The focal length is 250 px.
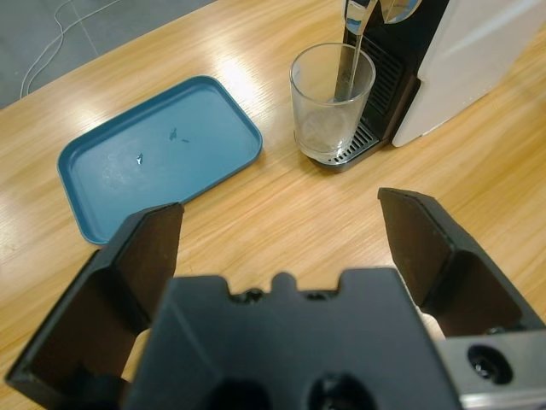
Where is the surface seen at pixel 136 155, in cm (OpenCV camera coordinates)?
(-18.6, -8.6, 32.9)

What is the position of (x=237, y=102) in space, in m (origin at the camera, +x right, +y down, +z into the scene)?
(-0.058, -0.167, 0.353)

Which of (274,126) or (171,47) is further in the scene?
(171,47)

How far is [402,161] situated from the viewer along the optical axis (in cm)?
30.2

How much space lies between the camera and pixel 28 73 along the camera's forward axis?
1.55m

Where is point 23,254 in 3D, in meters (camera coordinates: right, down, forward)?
(-0.301, 0.038, 0.291)

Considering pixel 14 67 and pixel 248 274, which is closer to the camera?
pixel 248 274

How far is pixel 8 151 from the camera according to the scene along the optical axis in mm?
350

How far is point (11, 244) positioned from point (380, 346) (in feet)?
1.39

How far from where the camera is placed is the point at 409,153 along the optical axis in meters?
0.31

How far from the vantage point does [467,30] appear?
7.11 inches

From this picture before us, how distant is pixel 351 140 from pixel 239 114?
0.16 meters

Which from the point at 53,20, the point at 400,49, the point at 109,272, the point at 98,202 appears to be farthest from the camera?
the point at 53,20

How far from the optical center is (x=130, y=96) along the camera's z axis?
37.1 cm

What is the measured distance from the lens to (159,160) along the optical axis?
32.4 centimetres

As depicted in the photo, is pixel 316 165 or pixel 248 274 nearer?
pixel 248 274

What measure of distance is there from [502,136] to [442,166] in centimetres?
9.2

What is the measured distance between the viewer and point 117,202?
0.31m

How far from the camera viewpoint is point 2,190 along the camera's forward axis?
32.7 centimetres

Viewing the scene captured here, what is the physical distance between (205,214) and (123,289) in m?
0.22

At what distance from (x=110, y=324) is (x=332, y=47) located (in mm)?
261

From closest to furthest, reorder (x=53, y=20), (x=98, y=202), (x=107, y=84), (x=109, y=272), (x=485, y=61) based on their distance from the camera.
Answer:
(x=109, y=272)
(x=485, y=61)
(x=98, y=202)
(x=107, y=84)
(x=53, y=20)

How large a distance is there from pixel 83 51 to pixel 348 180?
2.12m
